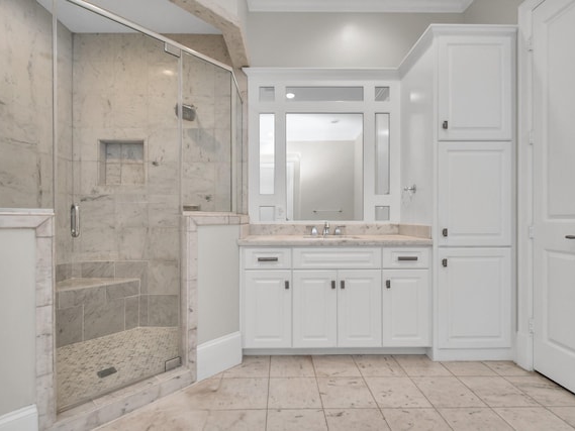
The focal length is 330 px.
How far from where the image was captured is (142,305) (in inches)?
109

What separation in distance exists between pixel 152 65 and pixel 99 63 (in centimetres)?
49

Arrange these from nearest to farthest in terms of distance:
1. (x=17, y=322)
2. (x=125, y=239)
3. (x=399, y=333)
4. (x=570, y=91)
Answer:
(x=17, y=322) < (x=570, y=91) < (x=399, y=333) < (x=125, y=239)

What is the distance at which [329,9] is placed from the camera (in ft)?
10.0

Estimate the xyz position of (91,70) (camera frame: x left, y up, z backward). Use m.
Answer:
(1.56, 1.16, -2.60)

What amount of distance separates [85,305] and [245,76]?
2365 millimetres

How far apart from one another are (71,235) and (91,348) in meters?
0.84

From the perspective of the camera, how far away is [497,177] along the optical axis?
2.37 metres

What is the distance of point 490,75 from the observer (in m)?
2.36

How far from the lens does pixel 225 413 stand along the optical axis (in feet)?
5.80

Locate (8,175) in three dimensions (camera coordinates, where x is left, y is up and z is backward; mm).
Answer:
(1437, 208, -1680)

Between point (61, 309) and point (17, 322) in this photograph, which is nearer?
point (17, 322)

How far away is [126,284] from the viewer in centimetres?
284

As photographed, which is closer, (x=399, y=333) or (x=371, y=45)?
(x=399, y=333)

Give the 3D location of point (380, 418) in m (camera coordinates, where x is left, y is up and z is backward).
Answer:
(-0.49, -1.07, -1.73)

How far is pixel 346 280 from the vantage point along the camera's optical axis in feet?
8.00

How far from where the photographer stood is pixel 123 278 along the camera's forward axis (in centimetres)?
286

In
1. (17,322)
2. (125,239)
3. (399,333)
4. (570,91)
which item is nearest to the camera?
(17,322)

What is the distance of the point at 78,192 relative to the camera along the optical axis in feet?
8.03

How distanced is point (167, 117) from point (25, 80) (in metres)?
0.92

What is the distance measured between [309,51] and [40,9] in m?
2.06

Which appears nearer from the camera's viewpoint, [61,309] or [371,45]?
[61,309]

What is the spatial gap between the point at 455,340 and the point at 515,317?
46 cm
